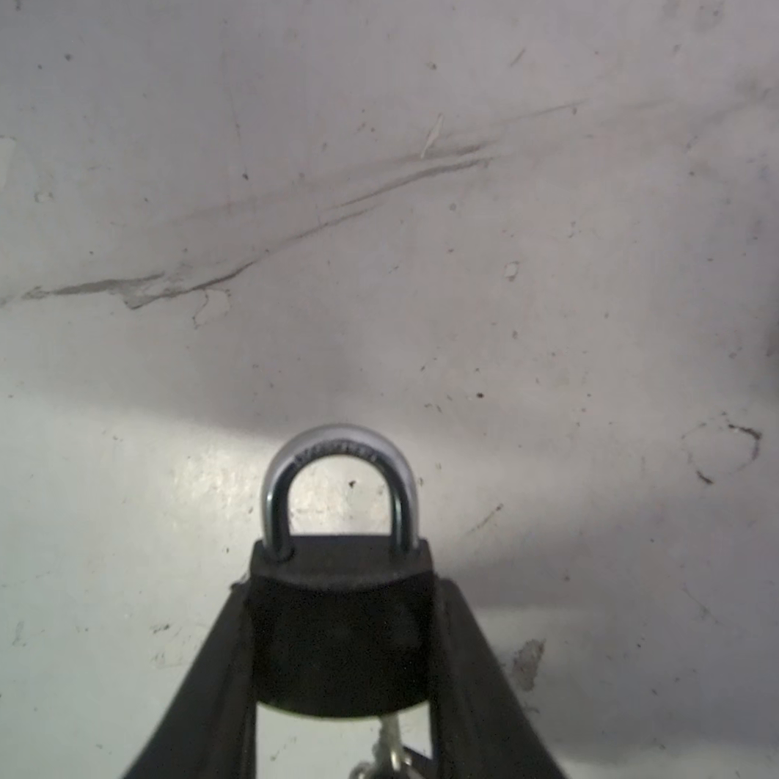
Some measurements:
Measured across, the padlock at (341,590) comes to 3.2 cm.
